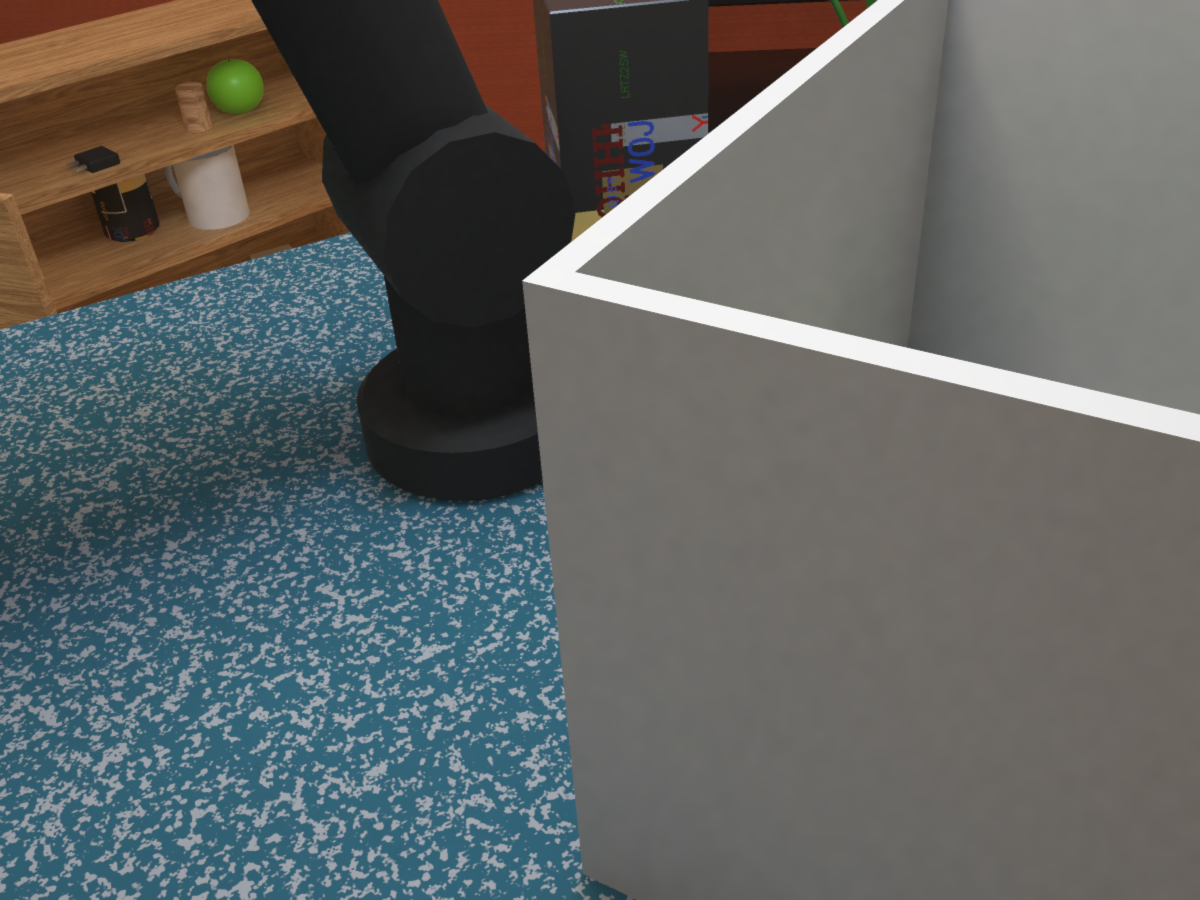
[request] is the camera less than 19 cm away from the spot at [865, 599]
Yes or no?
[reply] No
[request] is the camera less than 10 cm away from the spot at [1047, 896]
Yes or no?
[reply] No
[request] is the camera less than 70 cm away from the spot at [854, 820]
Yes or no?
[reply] Yes
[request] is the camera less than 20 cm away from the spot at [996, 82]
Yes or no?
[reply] No
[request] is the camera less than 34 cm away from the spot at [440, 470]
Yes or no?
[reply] No
